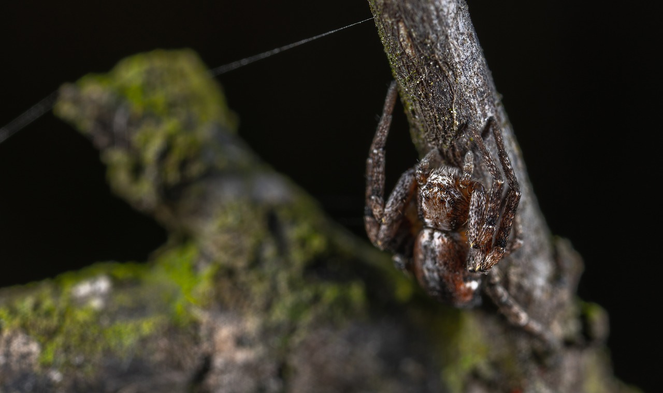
**Guess how far the spider at <447, 222> is from the lens. In cm, please.**
It's 3.1 cm away.

